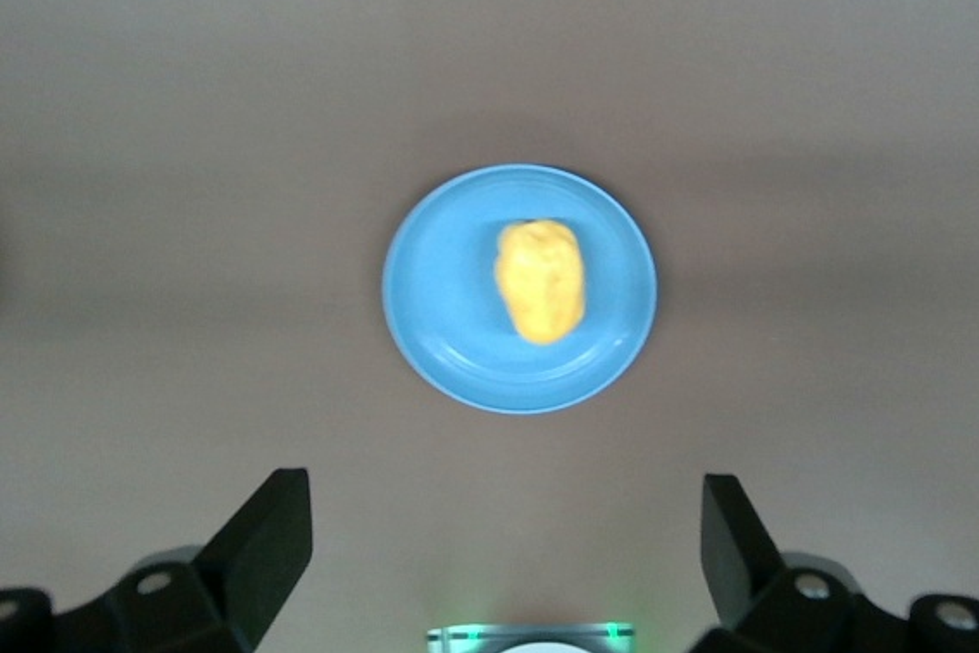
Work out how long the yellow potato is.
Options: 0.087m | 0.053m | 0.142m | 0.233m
0.087m
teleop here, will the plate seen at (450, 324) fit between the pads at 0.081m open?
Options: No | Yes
No
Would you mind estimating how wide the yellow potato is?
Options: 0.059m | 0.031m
0.059m
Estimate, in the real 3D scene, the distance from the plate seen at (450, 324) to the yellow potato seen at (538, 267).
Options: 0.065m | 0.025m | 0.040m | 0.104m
0.104m
